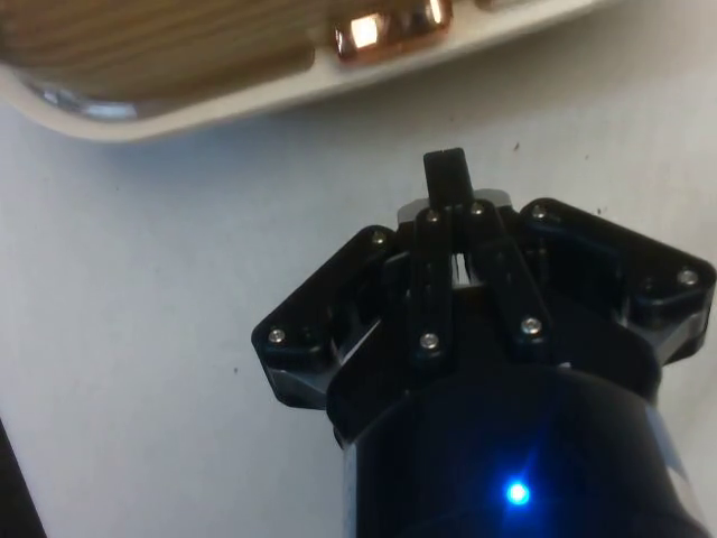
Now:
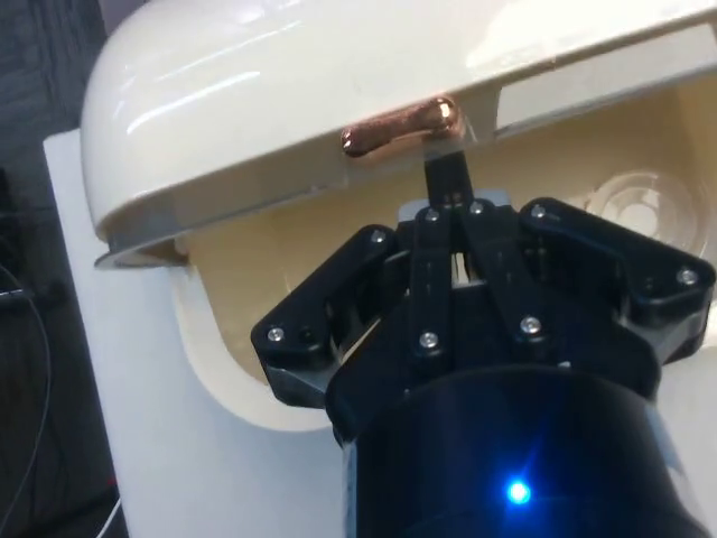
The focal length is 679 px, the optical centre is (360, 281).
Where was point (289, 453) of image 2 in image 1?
[156, 219]
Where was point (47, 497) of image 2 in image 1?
out of view
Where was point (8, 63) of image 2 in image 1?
out of view
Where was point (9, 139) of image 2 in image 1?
out of view
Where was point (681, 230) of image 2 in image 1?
out of view
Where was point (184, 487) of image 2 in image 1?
[29, 271]
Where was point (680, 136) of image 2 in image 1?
out of view
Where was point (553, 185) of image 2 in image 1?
out of view
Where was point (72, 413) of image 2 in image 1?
out of view
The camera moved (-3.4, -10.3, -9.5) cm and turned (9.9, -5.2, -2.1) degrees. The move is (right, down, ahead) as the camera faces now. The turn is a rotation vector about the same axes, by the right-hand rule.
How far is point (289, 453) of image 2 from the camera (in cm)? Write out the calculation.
Same point in image 1: (156, 219)
Lens distortion: small
Without the rotation = (156, 219) rotated by (-9.9, 5.2, 2.1) degrees = (222, 331)
Parallax in y = 331 - 453 = -122 px
Pixels from centre = 331 - 281 = 50 px
Depth = (focal length * move down - pixels from centre * move ahead) / parallax = (679 * (-10.3) - 50 * (-9.5)) / (-122) = (-6993.7 - (-475)) / (-122) = -6518.7 / (-122) = 53.4 cm
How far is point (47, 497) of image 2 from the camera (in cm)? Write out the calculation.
Same point in image 1: out of view, so can't triangulate
Depth ~ 149.1 cm
